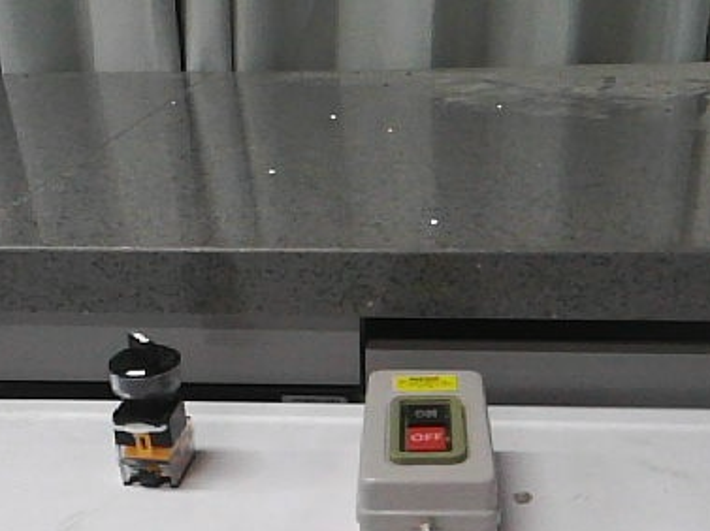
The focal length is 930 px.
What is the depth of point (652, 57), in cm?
103.5
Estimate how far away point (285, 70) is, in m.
1.079
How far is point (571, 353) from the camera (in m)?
0.514
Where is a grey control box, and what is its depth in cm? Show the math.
Location: (426, 481)
Opposite edges: (360, 472), (494, 472)
Apparent span = 494 − 360 = 134 px
Actual span ≈ 5.5 cm
Distance = focal length × actual span ÷ apparent span = 930 × 5.5 ÷ 134 = 38.2 cm
